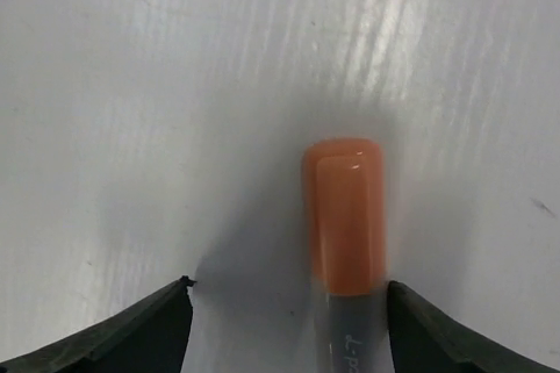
How much lateral travel brings the tool tip in line with the marker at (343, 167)? [mm] Tell me briefly. -> Roughly 16 mm to the right.
depth of the marker
[mm] Tell me briefly. -> I'd say 128 mm.
